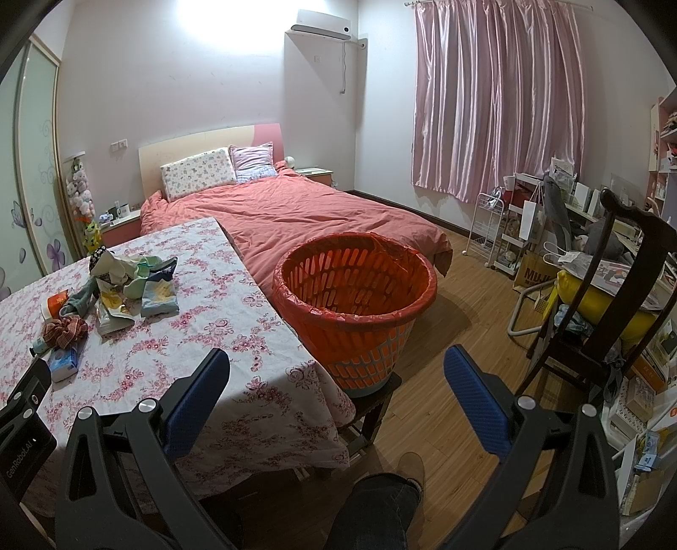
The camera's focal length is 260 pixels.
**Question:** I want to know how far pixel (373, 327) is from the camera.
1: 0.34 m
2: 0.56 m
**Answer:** 1: 0.34 m

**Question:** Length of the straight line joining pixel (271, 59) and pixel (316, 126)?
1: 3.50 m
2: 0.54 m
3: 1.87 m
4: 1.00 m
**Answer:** 4: 1.00 m

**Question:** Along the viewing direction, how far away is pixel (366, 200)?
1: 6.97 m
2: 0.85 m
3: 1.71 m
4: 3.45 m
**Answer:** 3: 1.71 m

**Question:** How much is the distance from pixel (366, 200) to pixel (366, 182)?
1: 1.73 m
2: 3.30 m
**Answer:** 1: 1.73 m

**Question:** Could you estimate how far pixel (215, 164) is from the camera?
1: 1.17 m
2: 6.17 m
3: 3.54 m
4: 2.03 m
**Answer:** 4: 2.03 m

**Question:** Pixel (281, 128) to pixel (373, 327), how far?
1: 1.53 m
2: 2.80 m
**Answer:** 2: 2.80 m

